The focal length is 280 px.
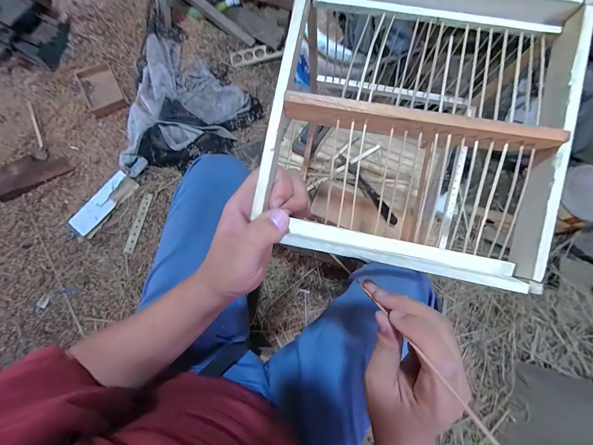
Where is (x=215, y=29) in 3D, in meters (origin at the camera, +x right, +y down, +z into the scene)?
(-0.317, -0.751, 1.105)

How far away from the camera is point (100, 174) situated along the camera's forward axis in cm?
95.3

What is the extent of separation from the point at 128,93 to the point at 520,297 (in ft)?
4.74

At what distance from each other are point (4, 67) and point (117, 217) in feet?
2.18

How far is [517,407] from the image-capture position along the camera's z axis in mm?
739

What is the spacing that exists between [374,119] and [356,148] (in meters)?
0.46

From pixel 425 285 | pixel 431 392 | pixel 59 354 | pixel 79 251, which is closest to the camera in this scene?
pixel 431 392

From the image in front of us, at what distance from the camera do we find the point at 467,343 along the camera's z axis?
84.2cm

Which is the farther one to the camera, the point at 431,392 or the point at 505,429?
the point at 505,429

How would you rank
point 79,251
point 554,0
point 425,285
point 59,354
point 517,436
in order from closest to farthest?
point 554,0, point 59,354, point 425,285, point 517,436, point 79,251

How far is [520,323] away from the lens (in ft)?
2.74

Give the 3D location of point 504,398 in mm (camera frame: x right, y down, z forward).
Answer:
(549, 466, 750)

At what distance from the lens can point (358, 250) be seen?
213mm

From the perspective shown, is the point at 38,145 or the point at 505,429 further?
the point at 38,145

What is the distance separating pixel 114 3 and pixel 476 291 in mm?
1540

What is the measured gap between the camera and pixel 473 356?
830mm

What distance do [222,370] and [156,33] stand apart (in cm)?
110.7

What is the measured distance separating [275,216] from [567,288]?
1067 millimetres

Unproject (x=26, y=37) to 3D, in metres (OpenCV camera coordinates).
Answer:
(-0.864, -0.593, 0.909)

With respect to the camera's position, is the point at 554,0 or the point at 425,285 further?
the point at 425,285

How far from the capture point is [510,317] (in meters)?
0.84

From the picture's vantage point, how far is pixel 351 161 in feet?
2.10

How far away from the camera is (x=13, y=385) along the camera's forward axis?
0.727ft
